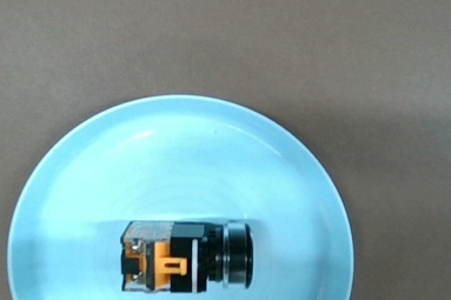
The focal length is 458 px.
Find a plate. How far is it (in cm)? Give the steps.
Position in the image: (71, 205)
Endpoints: (7, 259), (353, 259)
Apparent size = 353 − 7 = 346 px
Actual size ≈ 18.5 cm
Depth = focal length × actual size ÷ apparent size = 458 × 18.5 ÷ 346 = 24.5 cm
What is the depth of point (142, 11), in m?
0.239
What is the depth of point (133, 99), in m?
0.247
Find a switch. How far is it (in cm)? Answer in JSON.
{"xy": [186, 259], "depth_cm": 22.5}
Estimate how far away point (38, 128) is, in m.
0.249
